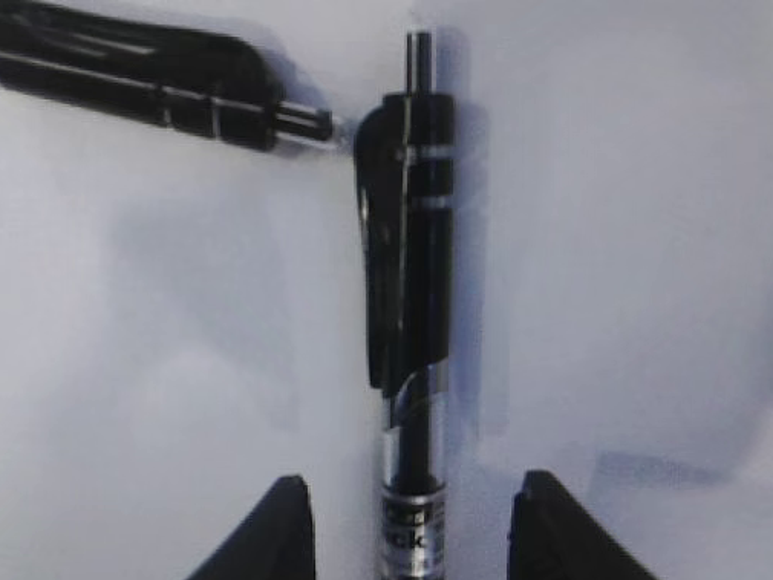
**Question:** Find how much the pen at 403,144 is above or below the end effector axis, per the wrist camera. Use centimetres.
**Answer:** 5.2 cm up in the wrist view.

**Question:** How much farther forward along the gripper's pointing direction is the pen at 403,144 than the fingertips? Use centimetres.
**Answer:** About 2.0 cm.

